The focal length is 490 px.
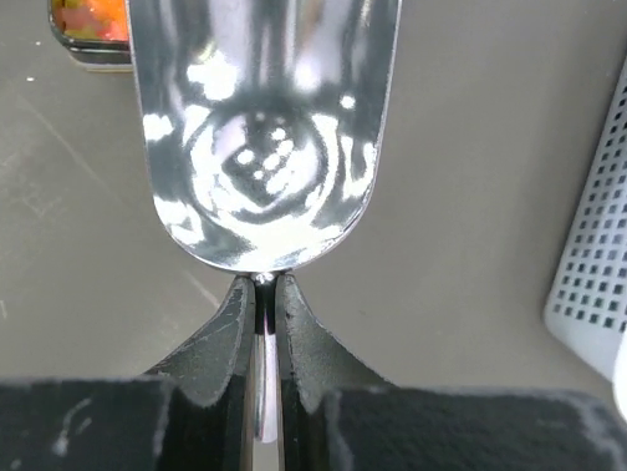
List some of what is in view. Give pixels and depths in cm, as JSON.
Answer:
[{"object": "scoop", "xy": [261, 90], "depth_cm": 11.5}]

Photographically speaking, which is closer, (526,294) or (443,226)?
(443,226)

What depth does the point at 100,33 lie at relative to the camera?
25.9 centimetres

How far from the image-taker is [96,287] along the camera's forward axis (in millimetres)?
284

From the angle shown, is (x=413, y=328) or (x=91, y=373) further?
(x=413, y=328)

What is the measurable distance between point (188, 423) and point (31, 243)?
0.28m

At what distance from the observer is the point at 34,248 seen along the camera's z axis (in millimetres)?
272

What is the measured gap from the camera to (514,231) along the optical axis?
37.1 centimetres

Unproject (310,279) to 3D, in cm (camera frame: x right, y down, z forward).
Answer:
(-0.2, 2.9, 32.5)

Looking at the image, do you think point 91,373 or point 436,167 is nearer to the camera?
point 91,373

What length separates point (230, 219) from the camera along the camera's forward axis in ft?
0.41

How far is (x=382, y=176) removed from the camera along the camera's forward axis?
0.33 metres

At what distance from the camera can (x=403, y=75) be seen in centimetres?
33.3

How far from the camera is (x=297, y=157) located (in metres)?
0.12

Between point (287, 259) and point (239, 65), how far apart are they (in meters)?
0.05

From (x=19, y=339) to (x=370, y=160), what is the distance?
0.25 m

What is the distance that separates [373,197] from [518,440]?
304mm

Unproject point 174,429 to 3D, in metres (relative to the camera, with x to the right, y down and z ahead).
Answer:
(-0.010, 0.013, 0.033)
